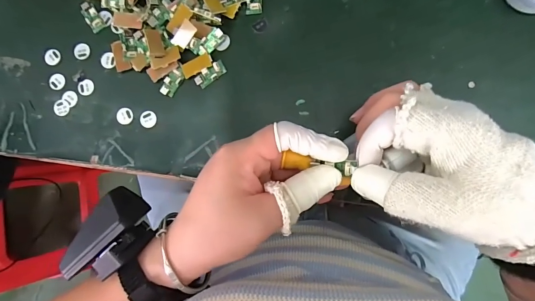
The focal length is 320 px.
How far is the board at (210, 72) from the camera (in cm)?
31.6
